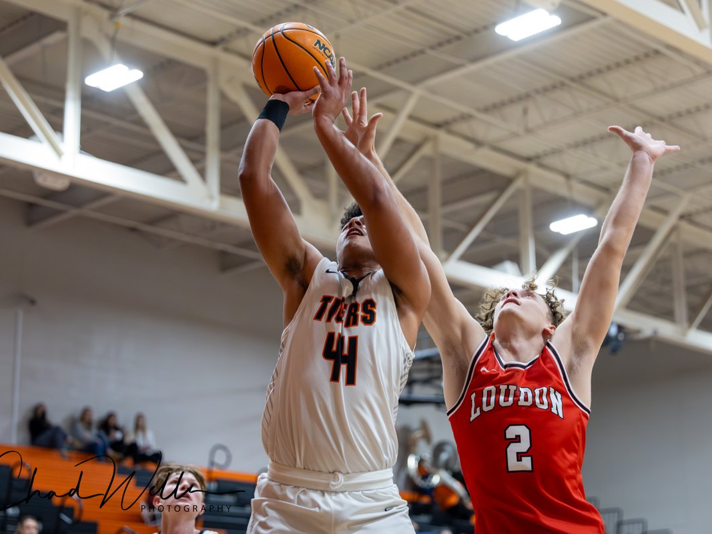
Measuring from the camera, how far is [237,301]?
2280 cm

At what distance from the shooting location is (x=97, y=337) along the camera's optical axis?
20055 mm

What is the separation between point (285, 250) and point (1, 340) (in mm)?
16319

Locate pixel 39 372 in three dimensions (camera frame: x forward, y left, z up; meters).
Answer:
(19.10, 5.95, -1.99)

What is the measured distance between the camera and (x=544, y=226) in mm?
21011

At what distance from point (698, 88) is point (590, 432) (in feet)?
49.3

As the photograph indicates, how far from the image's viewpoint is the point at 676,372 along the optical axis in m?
26.3

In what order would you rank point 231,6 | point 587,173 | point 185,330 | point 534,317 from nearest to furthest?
1. point 534,317
2. point 231,6
3. point 587,173
4. point 185,330

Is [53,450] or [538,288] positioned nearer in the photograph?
[538,288]

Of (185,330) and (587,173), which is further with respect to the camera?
(185,330)

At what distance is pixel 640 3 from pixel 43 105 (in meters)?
9.81

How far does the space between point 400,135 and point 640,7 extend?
674cm

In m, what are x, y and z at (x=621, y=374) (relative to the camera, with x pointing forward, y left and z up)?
(27.45, -7.23, -2.92)

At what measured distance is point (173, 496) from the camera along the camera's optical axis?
4359 millimetres

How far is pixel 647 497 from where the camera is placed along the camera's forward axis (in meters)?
25.7

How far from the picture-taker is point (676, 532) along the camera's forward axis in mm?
24957

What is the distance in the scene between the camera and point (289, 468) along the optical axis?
11.4 feet

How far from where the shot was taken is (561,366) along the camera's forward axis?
163 inches

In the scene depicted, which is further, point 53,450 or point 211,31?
point 53,450

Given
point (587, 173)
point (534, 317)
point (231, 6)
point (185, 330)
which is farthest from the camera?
point (185, 330)

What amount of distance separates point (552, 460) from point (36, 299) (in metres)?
16.9

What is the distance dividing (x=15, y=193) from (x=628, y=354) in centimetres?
1678

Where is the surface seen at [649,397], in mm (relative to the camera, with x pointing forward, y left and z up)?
(26601, -7752, -3444)
